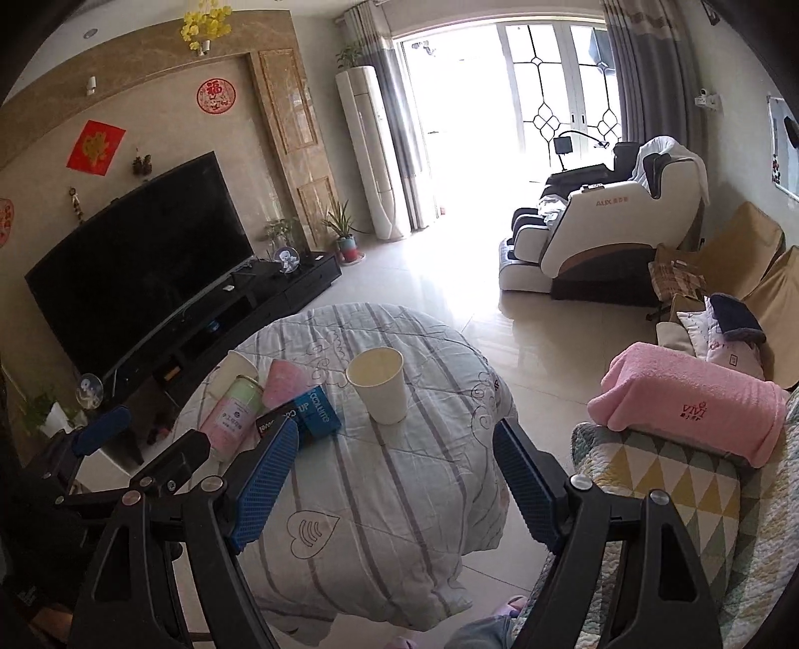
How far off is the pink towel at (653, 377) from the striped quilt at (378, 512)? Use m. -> 0.633
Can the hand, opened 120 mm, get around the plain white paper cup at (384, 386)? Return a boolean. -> True
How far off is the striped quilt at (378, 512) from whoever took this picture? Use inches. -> 12.4
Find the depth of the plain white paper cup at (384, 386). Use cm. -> 35.7
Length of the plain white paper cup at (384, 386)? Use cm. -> 10.0
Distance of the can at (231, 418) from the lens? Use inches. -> 15.9
